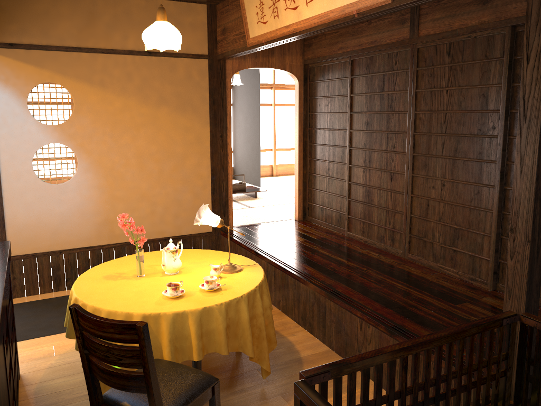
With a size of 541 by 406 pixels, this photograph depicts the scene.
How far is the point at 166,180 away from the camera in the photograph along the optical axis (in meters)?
5.28

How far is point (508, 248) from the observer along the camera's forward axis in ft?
7.29

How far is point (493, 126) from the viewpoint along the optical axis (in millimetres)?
3584

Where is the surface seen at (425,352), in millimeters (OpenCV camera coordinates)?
(614, 647, 1856)

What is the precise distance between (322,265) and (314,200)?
178cm

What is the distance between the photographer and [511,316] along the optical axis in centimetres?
205

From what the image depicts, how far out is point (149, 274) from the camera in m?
3.34

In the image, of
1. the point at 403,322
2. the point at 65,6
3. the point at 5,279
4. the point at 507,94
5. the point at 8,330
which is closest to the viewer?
the point at 5,279

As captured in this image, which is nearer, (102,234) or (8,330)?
(8,330)

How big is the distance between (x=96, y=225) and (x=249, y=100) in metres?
4.94

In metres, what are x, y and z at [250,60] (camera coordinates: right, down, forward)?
(-0.23, -1.53, 5.54)

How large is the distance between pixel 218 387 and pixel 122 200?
3.06 metres

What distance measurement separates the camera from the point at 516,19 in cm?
332

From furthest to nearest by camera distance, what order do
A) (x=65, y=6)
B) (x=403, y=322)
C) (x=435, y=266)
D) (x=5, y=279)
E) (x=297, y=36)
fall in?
(x=65, y=6) > (x=435, y=266) > (x=297, y=36) > (x=403, y=322) > (x=5, y=279)

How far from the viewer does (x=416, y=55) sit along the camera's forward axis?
4199 mm

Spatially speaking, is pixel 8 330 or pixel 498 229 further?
pixel 498 229

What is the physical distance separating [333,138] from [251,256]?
5.68ft

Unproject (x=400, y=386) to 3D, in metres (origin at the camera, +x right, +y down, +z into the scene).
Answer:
(0.50, 0.76, 1.82)

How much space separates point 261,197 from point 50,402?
5.19 meters

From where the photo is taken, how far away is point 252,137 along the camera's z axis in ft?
30.3

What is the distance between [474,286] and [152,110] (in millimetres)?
3607

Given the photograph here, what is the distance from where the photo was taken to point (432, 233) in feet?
13.8

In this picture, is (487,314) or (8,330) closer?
(8,330)
